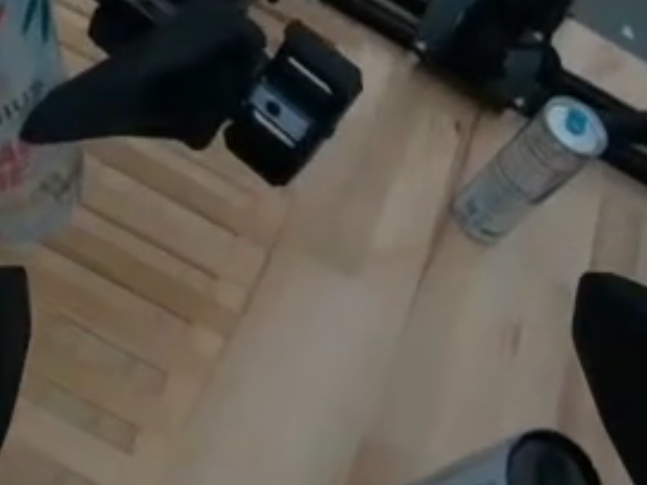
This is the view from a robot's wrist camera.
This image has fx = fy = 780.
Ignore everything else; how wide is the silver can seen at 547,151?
5.0 centimetres.
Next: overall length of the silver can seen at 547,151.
14.3 centimetres.
